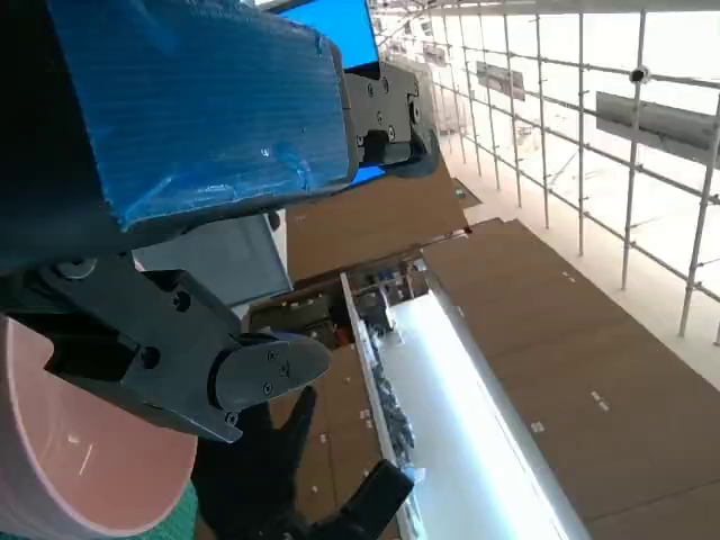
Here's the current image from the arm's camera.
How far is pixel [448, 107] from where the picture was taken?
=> Depth: 16.5 ft.
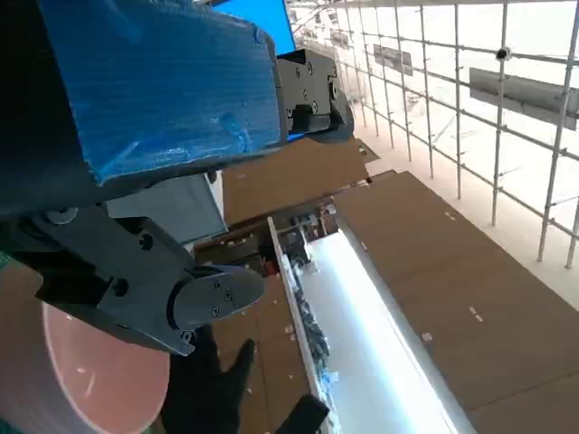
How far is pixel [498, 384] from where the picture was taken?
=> Depth: 5.9 ft.
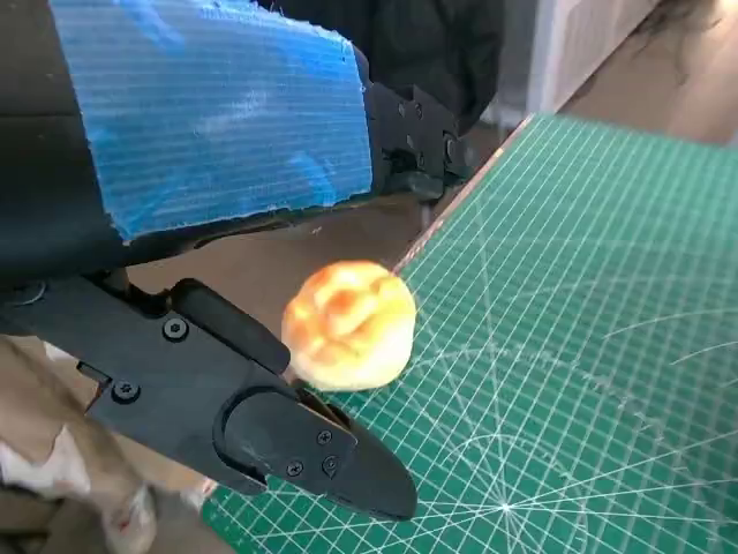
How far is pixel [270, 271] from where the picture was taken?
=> Depth: 4.4 ft.
